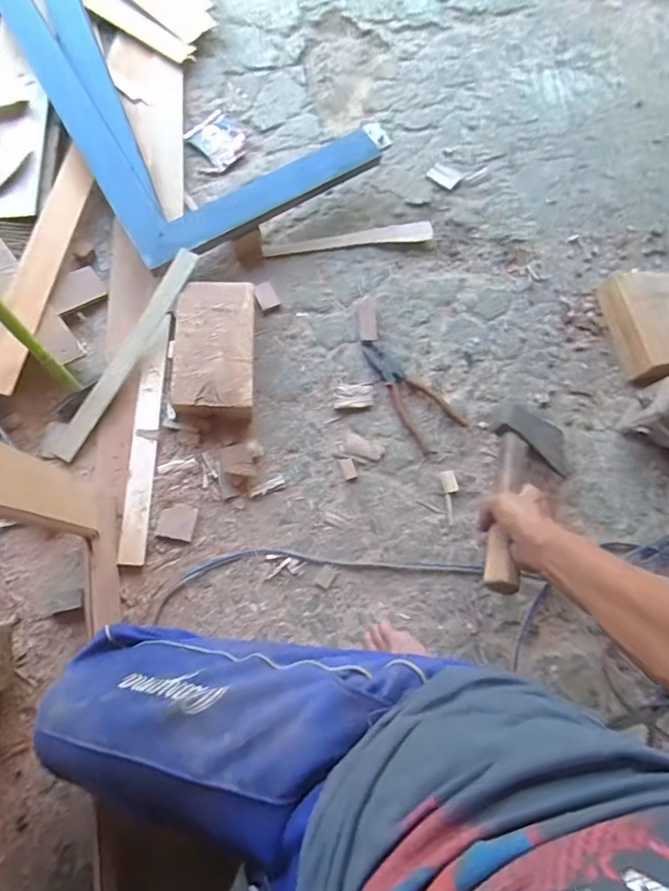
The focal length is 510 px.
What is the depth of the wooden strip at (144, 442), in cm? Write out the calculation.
Edges: (163, 319), (134, 568)
Actual span parallel to the image plane ≈ 37.7 cm
Span in the image = √((163 - 134)² + (568 - 319)²) = 251 px
Depth = focal length × actual span / span in the image = 510 × 37.7 / 251 = 76.6 cm
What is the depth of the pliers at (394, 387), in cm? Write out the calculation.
Edges: (360, 342), (467, 425)
Actual span parallel to the image plane ≈ 21.4 cm
Span in the image = √((467 - 360)² + (425 - 342)²) = 135 px
Depth = focal length × actual span / span in the image = 510 × 21.4 / 135 = 80.8 cm
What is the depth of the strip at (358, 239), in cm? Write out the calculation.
Edges: (262, 252), (433, 230)
Actual span parallel to the image plane ≈ 30.2 cm
Span in the image = √((433 - 262)² + (252 - 230)²) = 172 px
Depth = focal length × actual span / span in the image = 510 × 30.2 / 172 = 89.5 cm
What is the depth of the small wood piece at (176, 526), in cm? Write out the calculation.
Edges: (157, 517), (196, 526)
Actual span parallel to the image plane ≈ 5.7 cm
Span in the image = √((196 - 157)² + (526 - 517)²) = 40 px
Depth = focal length × actual span / span in the image = 510 × 5.7 / 40 = 72.7 cm
